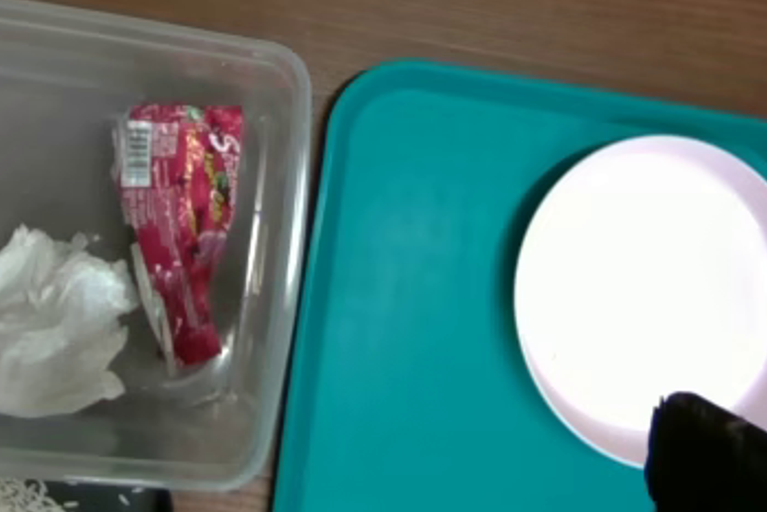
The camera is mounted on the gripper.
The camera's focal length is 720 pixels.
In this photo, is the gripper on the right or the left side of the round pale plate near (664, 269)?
left

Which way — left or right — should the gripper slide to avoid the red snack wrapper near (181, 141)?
right

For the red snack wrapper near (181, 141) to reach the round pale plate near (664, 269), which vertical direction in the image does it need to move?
down

